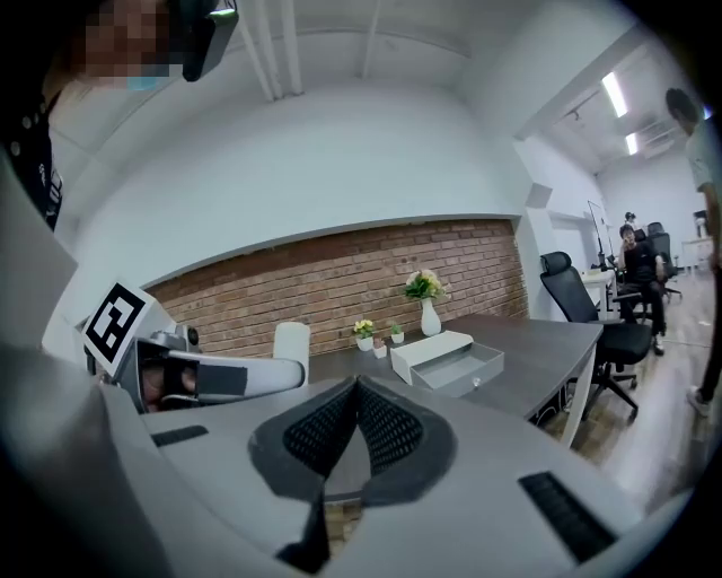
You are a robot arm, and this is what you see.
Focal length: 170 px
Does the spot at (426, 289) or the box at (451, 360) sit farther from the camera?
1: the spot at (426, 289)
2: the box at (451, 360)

1

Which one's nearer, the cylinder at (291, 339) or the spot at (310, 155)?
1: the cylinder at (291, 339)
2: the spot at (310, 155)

1

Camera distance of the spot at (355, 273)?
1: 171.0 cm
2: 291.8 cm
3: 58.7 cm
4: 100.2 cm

4

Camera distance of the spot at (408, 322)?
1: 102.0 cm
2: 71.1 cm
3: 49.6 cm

1

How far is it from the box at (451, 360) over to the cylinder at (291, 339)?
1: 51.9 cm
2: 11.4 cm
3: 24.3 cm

1

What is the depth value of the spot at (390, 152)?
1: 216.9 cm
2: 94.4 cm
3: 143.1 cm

2

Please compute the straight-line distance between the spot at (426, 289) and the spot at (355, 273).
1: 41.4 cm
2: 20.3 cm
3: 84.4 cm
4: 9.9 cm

1

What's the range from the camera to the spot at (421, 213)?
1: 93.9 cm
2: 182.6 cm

1

